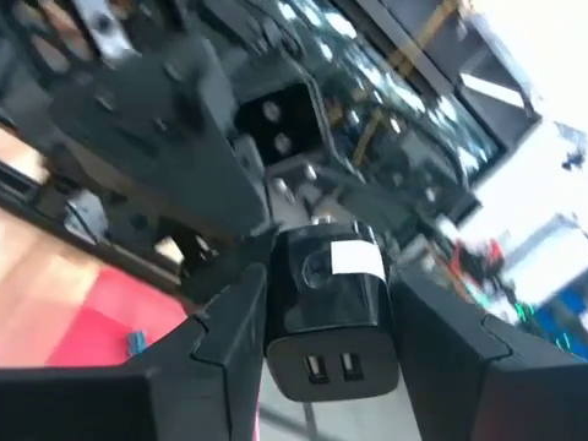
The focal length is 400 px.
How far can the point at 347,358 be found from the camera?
0.324 feet

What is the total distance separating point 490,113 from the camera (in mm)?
4550

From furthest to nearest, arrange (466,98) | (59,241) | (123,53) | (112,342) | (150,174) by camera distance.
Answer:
(466,98) → (59,241) → (112,342) → (123,53) → (150,174)

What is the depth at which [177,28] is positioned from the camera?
5.95 inches

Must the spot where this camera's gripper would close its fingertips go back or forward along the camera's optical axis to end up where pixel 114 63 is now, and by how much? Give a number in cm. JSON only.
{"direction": "forward", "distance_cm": 2.2}

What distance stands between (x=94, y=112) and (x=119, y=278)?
1.468 ft

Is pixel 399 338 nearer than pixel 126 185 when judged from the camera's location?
Yes

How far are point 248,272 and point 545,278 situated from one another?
4.359 metres

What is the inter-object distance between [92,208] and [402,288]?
0.643 m

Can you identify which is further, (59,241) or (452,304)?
(59,241)

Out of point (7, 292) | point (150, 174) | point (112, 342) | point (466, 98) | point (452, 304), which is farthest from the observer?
point (466, 98)

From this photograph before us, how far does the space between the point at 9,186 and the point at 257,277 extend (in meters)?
0.627

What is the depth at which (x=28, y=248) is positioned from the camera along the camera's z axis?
54.2cm

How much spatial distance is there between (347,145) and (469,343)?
15.867ft

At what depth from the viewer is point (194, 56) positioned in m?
0.136

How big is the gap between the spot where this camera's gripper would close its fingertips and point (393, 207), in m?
4.926

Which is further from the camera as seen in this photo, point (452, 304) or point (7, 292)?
point (7, 292)

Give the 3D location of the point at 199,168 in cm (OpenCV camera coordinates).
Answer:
(-2.7, -1.5, 11.4)

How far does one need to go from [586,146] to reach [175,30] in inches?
200.58

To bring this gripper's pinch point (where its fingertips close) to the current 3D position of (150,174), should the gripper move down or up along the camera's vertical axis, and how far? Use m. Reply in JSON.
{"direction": "up", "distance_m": 0.031}

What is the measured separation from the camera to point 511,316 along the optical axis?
3.425 m

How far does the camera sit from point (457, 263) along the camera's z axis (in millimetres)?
3609

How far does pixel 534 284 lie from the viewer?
12.258ft

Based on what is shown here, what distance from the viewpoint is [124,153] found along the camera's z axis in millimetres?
122

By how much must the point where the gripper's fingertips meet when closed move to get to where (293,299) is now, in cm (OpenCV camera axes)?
(-1.1, 0.2, -0.9)

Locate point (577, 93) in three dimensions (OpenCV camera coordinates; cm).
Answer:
(280.9, -125.5, 388.9)

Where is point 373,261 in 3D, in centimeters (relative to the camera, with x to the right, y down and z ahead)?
(2.0, 1.1, 10.4)
